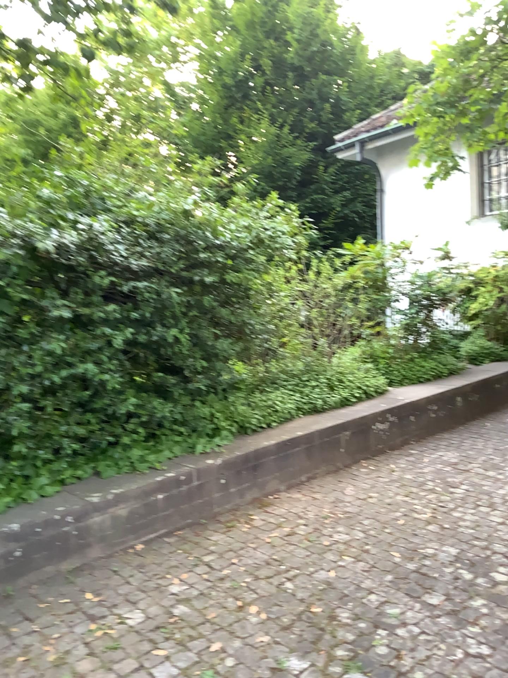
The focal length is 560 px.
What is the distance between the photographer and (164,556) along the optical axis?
3191mm

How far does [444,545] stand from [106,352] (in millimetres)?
2327

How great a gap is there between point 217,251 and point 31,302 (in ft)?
4.07

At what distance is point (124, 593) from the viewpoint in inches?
110

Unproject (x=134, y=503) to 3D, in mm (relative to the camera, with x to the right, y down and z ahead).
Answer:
(-715, 989, 3359)

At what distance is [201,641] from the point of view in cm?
241

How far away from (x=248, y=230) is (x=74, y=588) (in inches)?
95.7

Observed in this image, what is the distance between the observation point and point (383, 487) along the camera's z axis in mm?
4211

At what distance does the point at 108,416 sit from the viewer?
3635 mm

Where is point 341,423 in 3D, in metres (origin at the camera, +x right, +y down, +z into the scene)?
(0.71, 0.72, 4.66)

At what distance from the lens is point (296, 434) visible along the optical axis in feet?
14.3

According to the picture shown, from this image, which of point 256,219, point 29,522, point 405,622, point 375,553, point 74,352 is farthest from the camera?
point 256,219

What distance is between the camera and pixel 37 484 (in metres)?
3.28

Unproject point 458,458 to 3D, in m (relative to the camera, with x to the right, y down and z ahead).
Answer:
(1.72, 1.02, 4.77)

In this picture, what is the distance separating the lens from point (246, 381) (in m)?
4.43

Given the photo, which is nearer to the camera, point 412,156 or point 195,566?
point 195,566

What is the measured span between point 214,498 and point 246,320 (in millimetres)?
1284

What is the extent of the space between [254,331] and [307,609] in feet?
7.07

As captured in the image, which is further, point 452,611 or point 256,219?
point 256,219

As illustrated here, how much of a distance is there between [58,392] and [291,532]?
1656 mm

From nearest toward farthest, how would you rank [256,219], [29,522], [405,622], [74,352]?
[405,622] < [29,522] < [74,352] < [256,219]

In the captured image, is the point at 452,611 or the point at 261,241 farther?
the point at 261,241

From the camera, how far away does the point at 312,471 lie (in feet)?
14.7
